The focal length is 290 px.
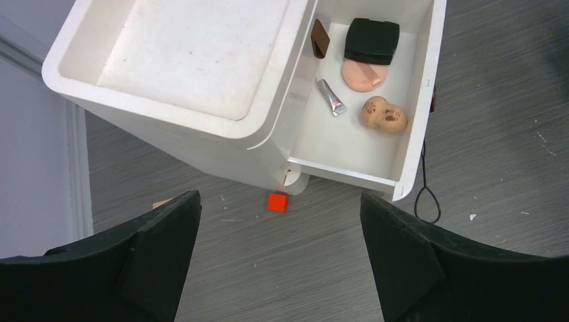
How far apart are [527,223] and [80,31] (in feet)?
1.824

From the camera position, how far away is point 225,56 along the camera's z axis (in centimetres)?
25.6

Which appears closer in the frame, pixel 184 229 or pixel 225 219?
pixel 184 229

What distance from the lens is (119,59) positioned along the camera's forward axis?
10.96 inches

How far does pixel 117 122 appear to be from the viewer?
0.287 metres

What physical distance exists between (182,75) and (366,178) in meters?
0.202

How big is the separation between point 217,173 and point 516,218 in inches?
16.78

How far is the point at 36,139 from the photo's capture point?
544 mm

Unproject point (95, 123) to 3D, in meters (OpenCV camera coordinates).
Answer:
(-0.373, -0.079, 0.568)

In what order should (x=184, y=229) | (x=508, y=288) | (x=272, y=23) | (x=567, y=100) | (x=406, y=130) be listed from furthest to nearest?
(x=567, y=100), (x=406, y=130), (x=272, y=23), (x=184, y=229), (x=508, y=288)

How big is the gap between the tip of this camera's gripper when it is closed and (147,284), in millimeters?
74

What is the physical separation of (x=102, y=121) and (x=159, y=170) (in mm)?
175

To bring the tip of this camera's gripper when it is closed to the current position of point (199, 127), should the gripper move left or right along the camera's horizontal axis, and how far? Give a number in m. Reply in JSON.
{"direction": "left", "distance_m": 0.063}

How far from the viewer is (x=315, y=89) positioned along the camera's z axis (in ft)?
1.305

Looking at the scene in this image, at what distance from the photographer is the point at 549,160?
39.7 centimetres

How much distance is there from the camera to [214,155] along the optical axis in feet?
1.007

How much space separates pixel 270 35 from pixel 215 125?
0.097 m

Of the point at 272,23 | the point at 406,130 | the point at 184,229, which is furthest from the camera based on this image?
the point at 406,130

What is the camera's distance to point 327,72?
40.2 centimetres

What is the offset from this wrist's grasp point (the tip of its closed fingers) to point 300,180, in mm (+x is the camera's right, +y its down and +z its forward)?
(25, 7, 254)

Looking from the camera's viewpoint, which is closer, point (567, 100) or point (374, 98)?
point (374, 98)

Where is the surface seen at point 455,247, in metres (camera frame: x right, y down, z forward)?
(0.045, 0.022, 0.075)

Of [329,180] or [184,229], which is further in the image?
[329,180]

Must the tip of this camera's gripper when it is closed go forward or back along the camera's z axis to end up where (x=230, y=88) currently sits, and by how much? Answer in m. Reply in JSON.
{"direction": "forward", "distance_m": 0.097}

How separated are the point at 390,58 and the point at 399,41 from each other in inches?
2.20

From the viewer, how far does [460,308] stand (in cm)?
6.6

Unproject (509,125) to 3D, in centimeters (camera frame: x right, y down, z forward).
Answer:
(32.9, -5.5, 41.9)
